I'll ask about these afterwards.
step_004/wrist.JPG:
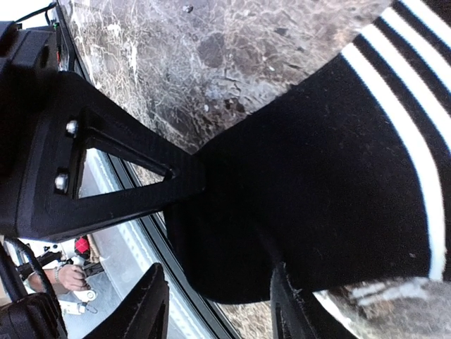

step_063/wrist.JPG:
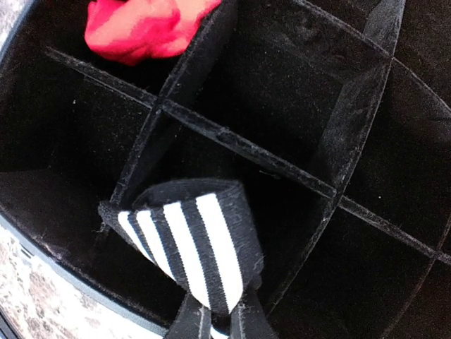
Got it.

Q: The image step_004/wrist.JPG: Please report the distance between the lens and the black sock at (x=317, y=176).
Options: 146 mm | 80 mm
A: 80 mm
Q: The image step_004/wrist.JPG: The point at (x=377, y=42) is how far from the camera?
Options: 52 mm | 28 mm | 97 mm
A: 52 mm
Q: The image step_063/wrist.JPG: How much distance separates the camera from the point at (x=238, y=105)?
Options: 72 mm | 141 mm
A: 141 mm
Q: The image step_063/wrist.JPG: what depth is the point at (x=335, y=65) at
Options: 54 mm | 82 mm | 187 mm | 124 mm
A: 124 mm
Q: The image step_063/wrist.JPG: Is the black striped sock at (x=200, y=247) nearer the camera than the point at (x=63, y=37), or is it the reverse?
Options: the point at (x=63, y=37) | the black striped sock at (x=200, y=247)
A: the black striped sock at (x=200, y=247)
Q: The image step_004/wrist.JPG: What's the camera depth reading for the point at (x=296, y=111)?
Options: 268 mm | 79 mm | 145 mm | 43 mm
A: 79 mm
